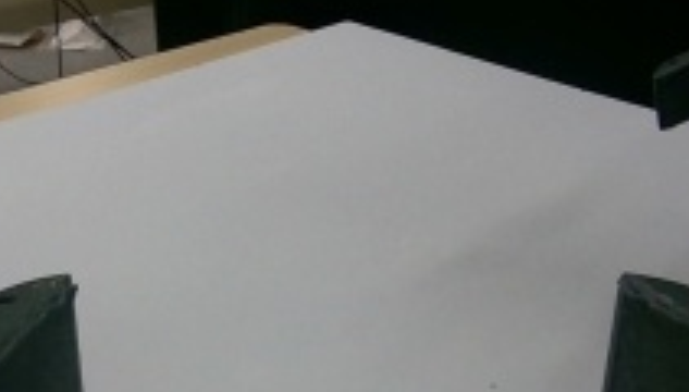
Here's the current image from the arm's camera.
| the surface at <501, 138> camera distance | 518 mm |
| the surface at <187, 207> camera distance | 402 mm |
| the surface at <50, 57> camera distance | 2305 mm |
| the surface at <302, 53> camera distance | 654 mm |
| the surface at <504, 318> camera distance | 337 mm |
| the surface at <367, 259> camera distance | 371 mm |
